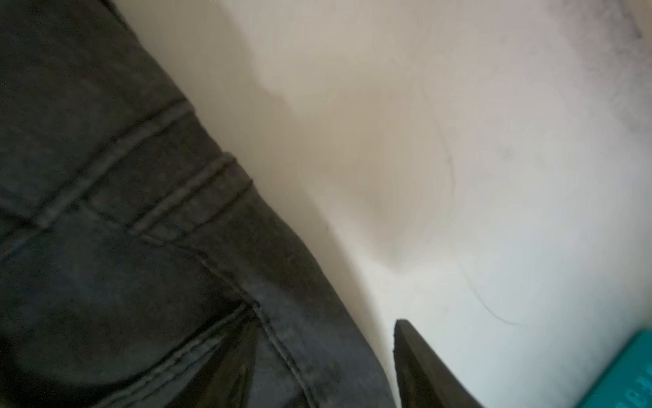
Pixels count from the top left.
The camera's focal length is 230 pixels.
### Relative to my gripper, is the cloth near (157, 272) on the left or the right?
Left for the cloth.

### What's the camera's distance to the cloth, in centimeters?
Close to 7.9 centimetres.

### On the wrist camera, does the arm need to shift up or down to be pointed dead at the cloth?
Needs to go up.

